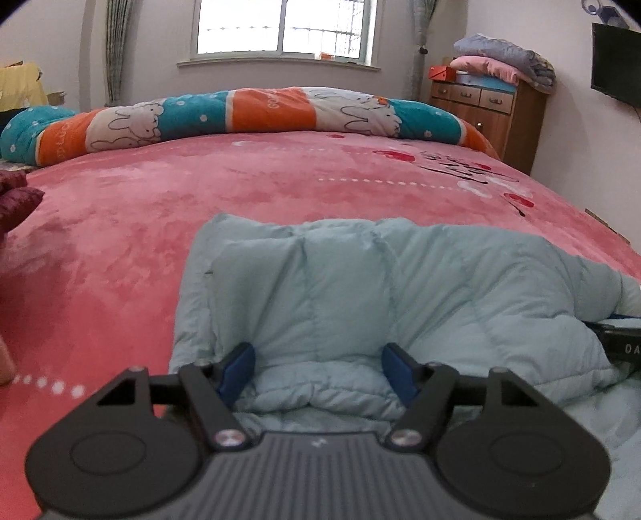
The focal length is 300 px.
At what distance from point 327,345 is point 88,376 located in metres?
0.145

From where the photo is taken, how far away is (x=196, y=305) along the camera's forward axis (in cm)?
13.6

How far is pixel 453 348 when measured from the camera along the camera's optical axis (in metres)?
0.131

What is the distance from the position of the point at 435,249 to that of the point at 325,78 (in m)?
2.135

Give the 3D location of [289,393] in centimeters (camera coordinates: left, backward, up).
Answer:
(1.2, -11.7, -4.7)

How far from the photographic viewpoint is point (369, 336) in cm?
13.6

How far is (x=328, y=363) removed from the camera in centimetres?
12.9

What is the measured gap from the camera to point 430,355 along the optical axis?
0.134m

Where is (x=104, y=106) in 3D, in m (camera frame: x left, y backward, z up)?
(1.482, -1.406, 1.210)

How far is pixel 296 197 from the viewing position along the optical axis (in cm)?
33.7

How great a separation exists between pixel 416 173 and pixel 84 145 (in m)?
0.894

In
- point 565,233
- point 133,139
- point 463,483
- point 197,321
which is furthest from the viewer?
point 133,139

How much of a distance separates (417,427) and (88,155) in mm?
959

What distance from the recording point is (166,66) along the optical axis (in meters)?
1.459

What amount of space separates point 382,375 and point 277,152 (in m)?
0.470

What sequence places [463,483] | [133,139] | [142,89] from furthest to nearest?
1. [142,89]
2. [133,139]
3. [463,483]

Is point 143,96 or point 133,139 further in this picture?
point 143,96

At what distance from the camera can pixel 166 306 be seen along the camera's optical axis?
0.187m

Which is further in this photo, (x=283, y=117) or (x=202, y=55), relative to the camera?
(x=202, y=55)

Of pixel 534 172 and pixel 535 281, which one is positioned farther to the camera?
pixel 534 172

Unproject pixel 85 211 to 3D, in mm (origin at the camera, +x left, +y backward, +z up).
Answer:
(306, -297, 90)

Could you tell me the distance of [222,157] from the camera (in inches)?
18.41

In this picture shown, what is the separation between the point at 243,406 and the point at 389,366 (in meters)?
0.065
